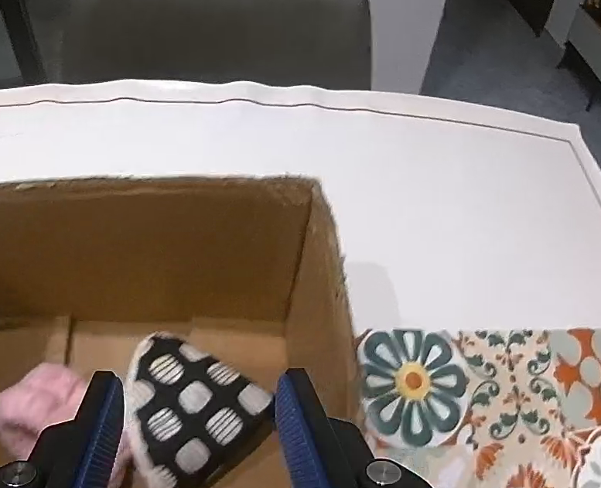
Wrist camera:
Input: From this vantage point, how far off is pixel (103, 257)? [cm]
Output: Depth: 25.5 centimetres.
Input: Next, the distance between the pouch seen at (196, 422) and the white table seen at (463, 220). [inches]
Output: They're about 12.2 inches apart.
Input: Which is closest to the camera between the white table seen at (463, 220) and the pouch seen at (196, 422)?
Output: The nearer one is the pouch.
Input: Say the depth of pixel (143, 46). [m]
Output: I'd estimate 0.508 metres.
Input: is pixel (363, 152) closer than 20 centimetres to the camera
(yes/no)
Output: no
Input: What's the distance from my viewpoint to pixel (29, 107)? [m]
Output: Its depth is about 0.465 metres.
